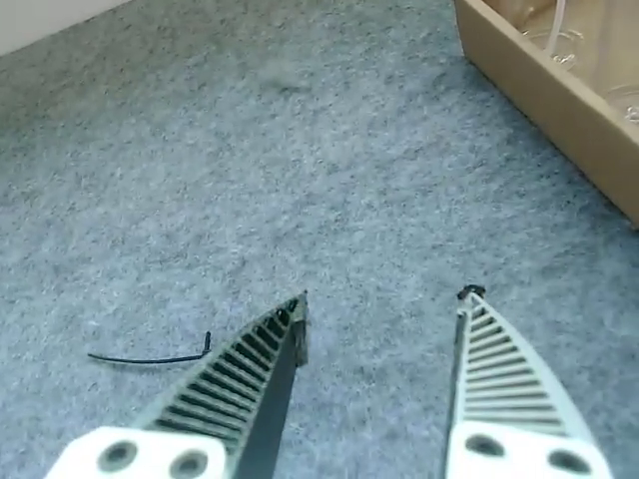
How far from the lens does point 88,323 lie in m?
0.253

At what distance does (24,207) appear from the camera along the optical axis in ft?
1.074

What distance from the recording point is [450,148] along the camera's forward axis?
0.728 ft

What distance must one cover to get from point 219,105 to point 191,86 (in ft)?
0.126

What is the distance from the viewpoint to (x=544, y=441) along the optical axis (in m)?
0.077

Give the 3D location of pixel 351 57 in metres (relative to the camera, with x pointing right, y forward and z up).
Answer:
(0.020, 0.278, 0.111)

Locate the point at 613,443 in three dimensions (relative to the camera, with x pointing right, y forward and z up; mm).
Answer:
(97, 147, -67)

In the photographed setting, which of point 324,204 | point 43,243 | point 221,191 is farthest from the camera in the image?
point 43,243

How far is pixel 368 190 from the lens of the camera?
22.7cm

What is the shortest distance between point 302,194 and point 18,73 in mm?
368

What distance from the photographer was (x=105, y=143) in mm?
328

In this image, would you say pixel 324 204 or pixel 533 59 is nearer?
pixel 533 59

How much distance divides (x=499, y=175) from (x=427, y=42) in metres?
0.103

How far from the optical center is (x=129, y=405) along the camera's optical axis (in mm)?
218

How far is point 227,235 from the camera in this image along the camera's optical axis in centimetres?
24.7

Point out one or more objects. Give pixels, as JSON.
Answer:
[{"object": "black cable tie", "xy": [152, 361]}]

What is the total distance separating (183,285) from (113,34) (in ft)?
0.930

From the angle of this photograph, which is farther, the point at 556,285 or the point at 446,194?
the point at 446,194
